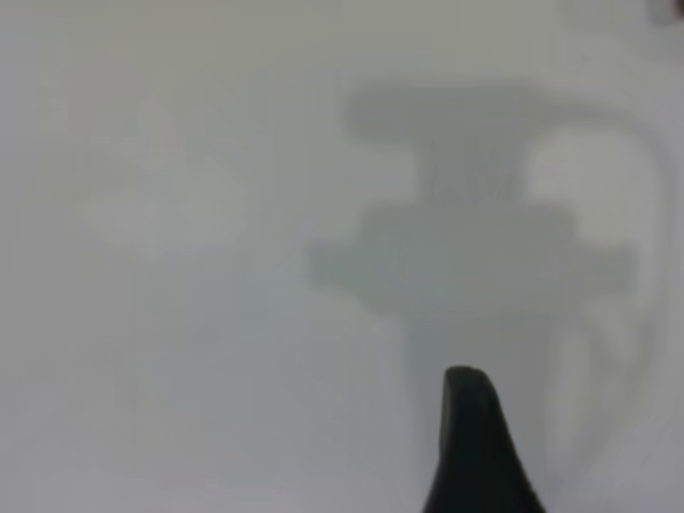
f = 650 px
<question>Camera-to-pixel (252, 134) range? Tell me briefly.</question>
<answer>In this image, the depth of pixel (252, 134) is roughly 34.4 centimetres.</answer>
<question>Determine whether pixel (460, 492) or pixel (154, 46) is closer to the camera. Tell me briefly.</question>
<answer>Between pixel (460, 492) and pixel (154, 46), the lens is nearest to pixel (460, 492).</answer>
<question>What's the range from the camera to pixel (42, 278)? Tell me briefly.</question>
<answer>In this image, the depth of pixel (42, 278) is roughly 38.1 centimetres.</answer>
